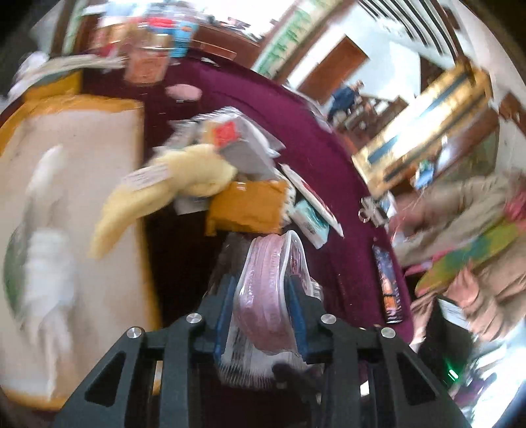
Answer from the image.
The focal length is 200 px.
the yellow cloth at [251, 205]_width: 47 millimeters.
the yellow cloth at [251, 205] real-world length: 70 millimeters.
